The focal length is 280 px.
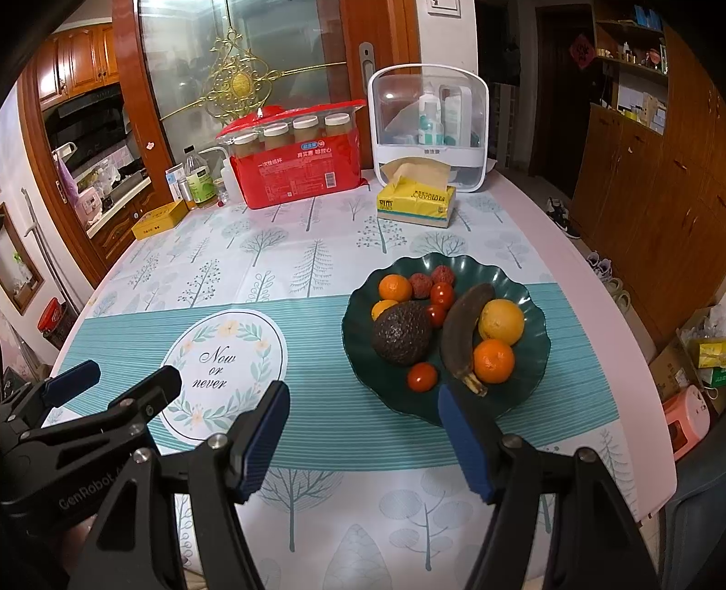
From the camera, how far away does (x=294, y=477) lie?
0.217 metres

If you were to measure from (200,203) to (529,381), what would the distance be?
876 millimetres

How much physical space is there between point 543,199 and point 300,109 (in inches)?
98.29

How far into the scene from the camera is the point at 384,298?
1.103 feet

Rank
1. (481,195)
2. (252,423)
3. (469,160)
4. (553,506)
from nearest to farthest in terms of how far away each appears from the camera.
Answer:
(252,423)
(553,506)
(469,160)
(481,195)

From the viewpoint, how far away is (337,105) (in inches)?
19.68

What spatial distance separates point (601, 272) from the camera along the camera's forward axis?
1291 millimetres

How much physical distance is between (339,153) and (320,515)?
2.073 feet

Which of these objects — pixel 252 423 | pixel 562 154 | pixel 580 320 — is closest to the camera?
pixel 252 423

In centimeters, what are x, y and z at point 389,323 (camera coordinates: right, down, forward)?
(2.6, 2.8, 27.2)

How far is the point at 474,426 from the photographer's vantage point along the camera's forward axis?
0.259 ft

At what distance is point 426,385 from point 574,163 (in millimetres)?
2944

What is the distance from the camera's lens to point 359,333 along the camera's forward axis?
31.2 centimetres

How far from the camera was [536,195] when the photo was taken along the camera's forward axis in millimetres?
2167

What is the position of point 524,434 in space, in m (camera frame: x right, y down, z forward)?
(0.162, 0.136, 0.219)

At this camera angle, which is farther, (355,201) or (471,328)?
(355,201)

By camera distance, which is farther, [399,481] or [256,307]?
[256,307]

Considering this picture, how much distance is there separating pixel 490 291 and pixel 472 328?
6.9 cm

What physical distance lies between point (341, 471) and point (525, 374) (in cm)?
20.9

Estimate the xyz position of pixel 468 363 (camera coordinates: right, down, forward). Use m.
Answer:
(0.102, 0.065, 0.250)

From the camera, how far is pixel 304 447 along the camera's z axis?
0.785ft

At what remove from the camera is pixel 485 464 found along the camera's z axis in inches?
2.47

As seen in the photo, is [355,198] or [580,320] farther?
[355,198]
